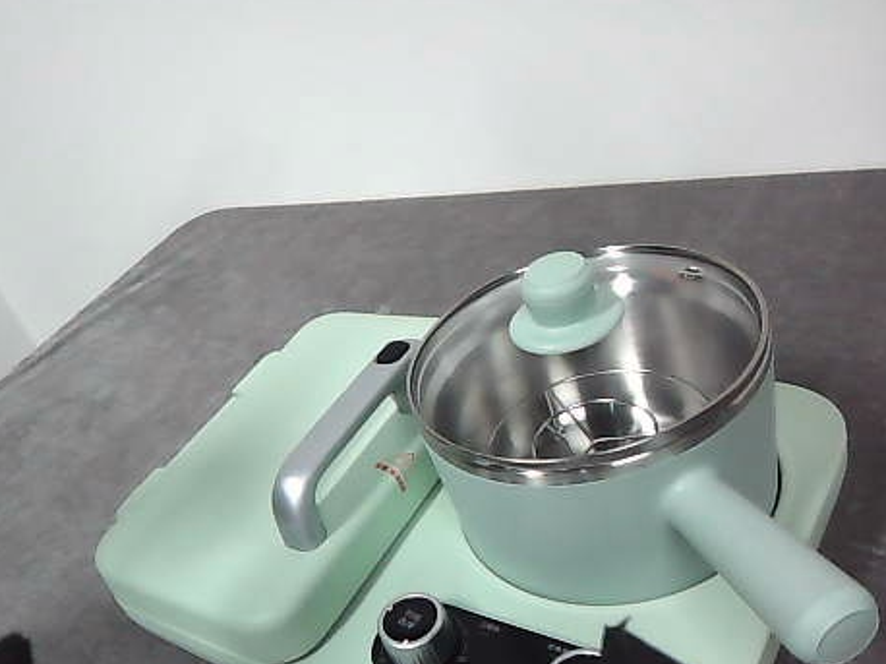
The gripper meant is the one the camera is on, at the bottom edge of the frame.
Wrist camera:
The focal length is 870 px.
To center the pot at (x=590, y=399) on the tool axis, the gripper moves 123 millimeters to the right and 48 millimeters down.
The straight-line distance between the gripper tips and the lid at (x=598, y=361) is 298 millimeters.
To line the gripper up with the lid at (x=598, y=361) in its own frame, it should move 124 millimeters to the right and 31 millimeters down.
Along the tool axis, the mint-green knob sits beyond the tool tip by 265 millimeters.
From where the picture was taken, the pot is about 390 millimeters away.
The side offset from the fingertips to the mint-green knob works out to 106 millimeters to the right.
